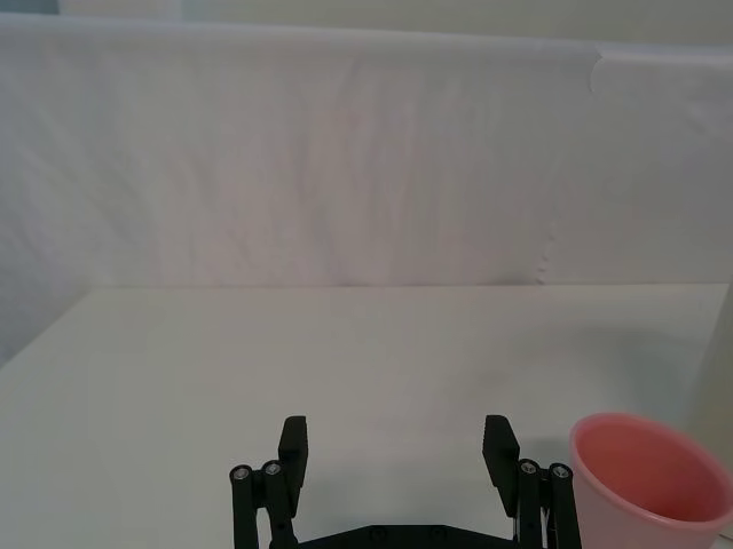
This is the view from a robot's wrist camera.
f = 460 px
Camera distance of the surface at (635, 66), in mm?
About 518 mm
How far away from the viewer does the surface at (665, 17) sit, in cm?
About 57.9 cm
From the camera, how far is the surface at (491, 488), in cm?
About 32.3 cm
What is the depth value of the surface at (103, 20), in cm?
About 45.0 cm
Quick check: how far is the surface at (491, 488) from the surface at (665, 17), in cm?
About 62.1 cm
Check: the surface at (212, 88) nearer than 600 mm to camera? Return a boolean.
True
